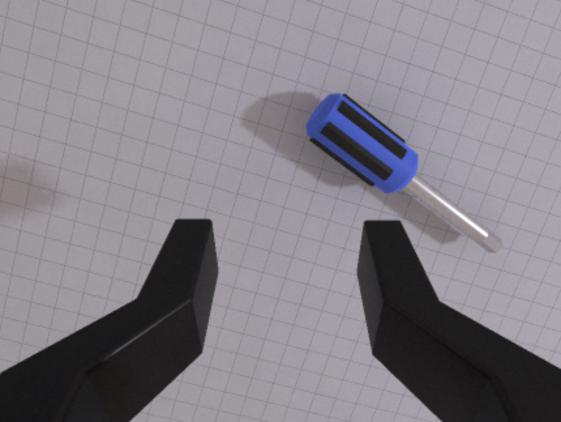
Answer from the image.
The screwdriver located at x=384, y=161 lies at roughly one hundred sixty-one millimetres from the camera.
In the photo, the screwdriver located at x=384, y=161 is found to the right of the gripper.
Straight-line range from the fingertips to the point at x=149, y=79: one hundred thirteen millimetres.
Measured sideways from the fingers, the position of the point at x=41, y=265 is one hundred nineteen millimetres left.
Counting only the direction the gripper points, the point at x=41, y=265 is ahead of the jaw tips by fifty-six millimetres.
